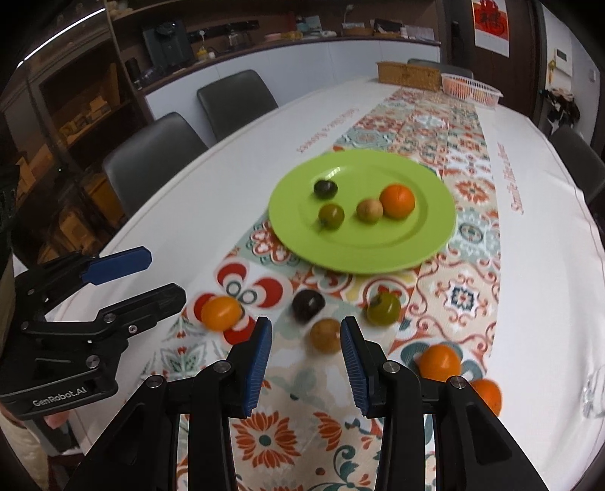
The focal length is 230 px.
Toward the brown round fruit at pixel [324, 334], how far does the green fruit at pixel [383, 311] need to go in each camera direction: left/right, up/down, forward/back?
1.8 inches to the left; 0.6 inches down; 0.2 inches back.

Within the camera frame, is the brown round fruit at pixel [324, 334] situated up or down from the green plate at pixel [387, 246]?
Down.

